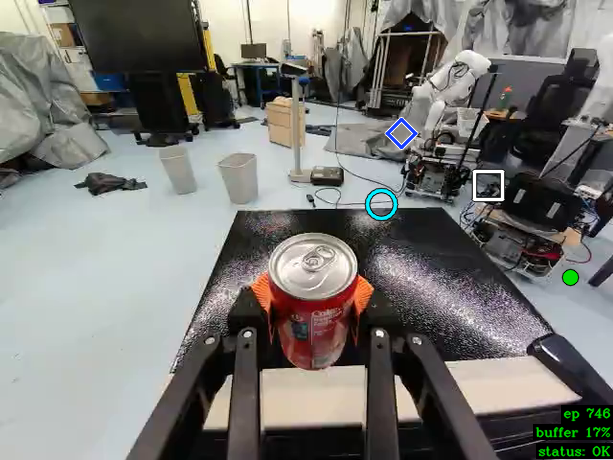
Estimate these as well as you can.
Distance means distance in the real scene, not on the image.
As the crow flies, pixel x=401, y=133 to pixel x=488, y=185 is 43.6 inches.
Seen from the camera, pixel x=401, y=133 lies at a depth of 107.2 inches.
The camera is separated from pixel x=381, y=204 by 85.9 inches.
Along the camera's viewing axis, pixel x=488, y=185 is 97.4 inches out.
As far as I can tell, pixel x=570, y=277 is 56.8 inches from the camera.
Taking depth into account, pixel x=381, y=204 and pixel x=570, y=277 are 54.6 inches apart.
